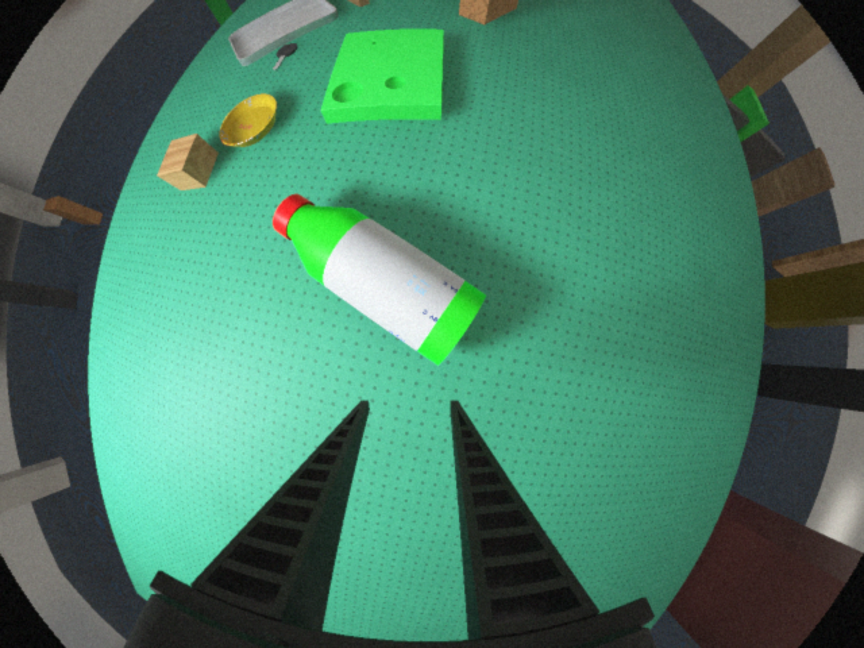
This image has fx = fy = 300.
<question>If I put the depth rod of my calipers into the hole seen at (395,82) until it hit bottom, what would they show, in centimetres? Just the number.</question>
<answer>0.6</answer>
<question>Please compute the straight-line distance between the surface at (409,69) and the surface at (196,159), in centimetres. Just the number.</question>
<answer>20.5</answer>
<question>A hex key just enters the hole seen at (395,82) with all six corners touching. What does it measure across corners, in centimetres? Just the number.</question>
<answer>1.8</answer>
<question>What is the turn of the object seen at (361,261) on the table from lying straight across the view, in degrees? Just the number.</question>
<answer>34</answer>
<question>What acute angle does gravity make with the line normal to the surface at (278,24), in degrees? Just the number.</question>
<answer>0</answer>
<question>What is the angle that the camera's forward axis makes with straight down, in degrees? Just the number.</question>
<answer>2</answer>
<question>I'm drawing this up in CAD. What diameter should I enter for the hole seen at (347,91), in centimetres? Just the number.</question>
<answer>2.7</answer>
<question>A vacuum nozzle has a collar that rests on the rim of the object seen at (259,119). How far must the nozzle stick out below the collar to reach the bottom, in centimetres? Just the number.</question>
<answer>1.2</answer>
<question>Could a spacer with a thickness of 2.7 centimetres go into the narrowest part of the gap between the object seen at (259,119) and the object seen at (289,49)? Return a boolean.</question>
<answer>True</answer>
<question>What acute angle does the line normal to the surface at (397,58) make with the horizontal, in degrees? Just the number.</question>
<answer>90</answer>
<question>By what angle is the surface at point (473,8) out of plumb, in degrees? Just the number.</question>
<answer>0</answer>
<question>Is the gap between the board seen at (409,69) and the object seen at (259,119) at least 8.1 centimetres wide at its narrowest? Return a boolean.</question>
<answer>False</answer>
